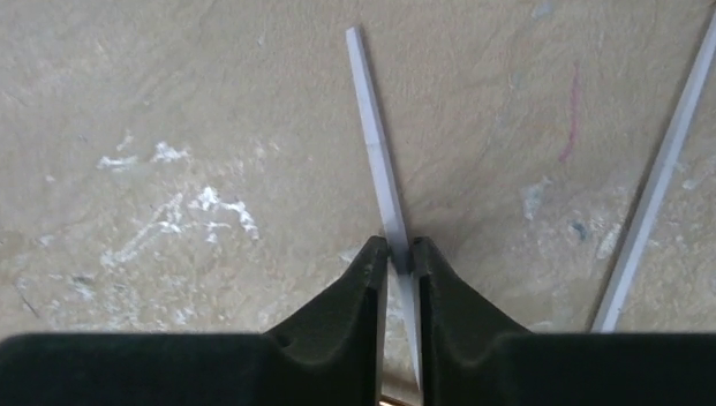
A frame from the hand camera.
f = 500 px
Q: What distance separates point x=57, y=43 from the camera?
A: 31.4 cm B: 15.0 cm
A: B
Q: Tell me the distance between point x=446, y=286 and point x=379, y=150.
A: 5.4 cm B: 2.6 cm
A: A
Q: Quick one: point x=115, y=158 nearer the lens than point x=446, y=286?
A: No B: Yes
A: A
